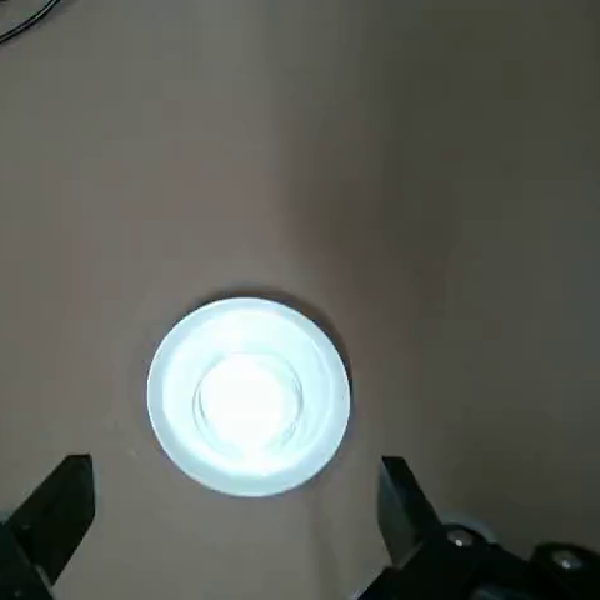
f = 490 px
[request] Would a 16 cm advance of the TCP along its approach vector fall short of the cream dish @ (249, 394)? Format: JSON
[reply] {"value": true}
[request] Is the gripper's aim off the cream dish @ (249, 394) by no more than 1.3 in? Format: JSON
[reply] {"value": false}
